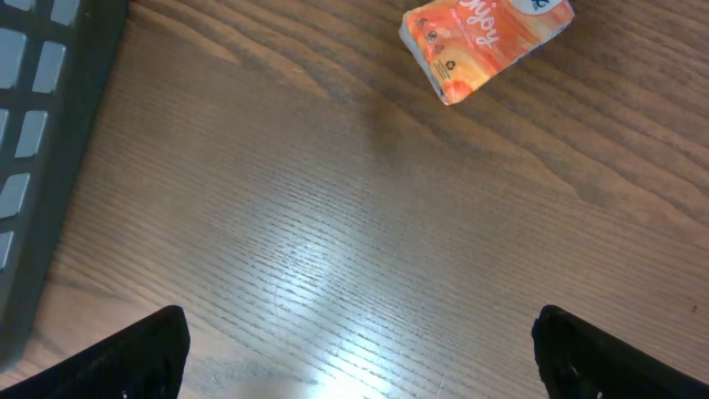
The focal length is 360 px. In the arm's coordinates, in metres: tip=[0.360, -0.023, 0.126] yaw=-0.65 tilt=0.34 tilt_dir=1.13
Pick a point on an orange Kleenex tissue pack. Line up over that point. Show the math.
Orange Kleenex tissue pack: pixel (466, 37)
Spot straight below the gripper: (371, 227)
Offset right in the picture ≈ 0.047 m
Offset up in the picture ≈ 0.104 m
Picture right, in the arm's axes = (cos(yaw), sin(yaw)) = (cos(-0.65), sin(-0.65)) = (0.796, -0.605)
Picture up, in the arm's axes = (-sin(yaw), cos(yaw)) = (0.605, 0.796)
Move = offset right × picture right + offset up × picture up = 0.047 × (0.796, -0.605) + 0.104 × (0.605, 0.796) = (0.100, 0.054) m
Target = tip + move = (0.360, -0.023) + (0.100, 0.054) = (0.460, 0.031) m
Length of the move = √(0.100² + 0.054²) = 0.114 m
Already lined up (within 0.02 m)? 0.114 ≥ 0.02, so no
